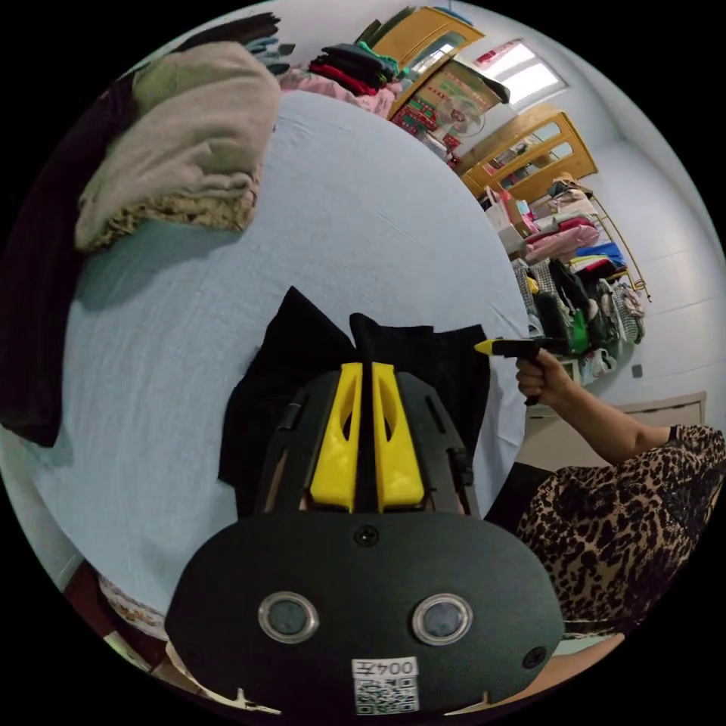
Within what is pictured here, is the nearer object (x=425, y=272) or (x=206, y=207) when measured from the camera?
(x=206, y=207)

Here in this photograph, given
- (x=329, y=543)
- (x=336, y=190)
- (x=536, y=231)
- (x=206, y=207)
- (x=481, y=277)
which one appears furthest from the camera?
(x=536, y=231)

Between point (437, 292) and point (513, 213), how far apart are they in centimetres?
249.3

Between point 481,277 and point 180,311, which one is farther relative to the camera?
point 481,277

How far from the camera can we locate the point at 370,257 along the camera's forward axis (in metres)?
0.324

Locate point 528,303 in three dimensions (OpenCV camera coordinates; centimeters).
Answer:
(118.7, -48.9, 125.2)

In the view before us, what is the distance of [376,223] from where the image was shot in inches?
13.41

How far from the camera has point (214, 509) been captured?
0.582 ft

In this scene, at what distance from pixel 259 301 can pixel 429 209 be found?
47.6cm

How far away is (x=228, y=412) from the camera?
201 millimetres

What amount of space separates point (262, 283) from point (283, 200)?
0.161 metres

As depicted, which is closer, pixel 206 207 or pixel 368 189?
pixel 206 207

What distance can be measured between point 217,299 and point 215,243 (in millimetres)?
86

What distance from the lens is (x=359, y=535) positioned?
0.156 ft

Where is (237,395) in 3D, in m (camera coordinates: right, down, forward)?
(-0.140, 0.028, 0.207)

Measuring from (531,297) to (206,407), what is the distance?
180.7cm

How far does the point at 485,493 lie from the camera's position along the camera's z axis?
402 mm

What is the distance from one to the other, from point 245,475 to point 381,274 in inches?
13.51

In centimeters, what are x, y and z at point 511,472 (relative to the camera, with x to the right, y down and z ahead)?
(41.2, 28.8, 48.0)

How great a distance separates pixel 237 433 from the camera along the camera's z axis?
0.657 ft

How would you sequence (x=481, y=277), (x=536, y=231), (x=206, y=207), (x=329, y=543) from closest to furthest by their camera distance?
(x=329, y=543), (x=206, y=207), (x=481, y=277), (x=536, y=231)

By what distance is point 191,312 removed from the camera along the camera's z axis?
19.3cm

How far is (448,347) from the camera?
0.370 metres
